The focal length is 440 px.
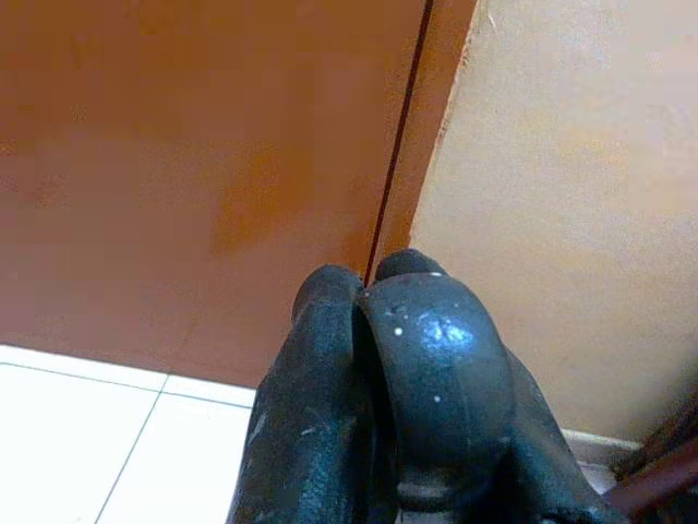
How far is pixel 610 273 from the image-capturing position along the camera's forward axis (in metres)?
0.486

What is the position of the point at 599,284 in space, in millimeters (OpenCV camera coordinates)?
(283, 32, 497)

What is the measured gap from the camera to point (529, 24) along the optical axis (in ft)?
1.105

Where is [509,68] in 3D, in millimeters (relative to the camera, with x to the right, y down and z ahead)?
(132, -154, 360)

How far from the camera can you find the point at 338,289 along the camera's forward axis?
0.077 m

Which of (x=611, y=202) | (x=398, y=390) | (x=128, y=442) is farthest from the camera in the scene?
(x=128, y=442)

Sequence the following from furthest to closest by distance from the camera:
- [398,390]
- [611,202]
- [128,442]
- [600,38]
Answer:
1. [128,442]
2. [611,202]
3. [600,38]
4. [398,390]

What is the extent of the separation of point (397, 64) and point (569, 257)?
0.277 meters

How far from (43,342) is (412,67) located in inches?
31.59

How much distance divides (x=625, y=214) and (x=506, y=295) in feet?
0.508

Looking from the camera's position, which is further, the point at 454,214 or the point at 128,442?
the point at 128,442

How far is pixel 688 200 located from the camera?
0.415m

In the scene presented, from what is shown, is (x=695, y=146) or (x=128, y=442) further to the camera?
(x=128, y=442)

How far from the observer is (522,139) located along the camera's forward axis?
1.308 ft

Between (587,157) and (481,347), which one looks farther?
(587,157)

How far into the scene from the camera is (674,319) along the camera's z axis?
51.8 cm

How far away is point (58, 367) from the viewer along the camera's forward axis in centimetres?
81.4

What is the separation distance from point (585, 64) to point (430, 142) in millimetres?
139

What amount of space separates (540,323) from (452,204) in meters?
0.213

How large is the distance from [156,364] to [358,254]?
0.482m

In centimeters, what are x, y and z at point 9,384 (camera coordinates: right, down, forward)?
(-61.1, 23.2, 78.9)

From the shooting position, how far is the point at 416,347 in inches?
2.23

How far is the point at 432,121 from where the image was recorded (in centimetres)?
40.5
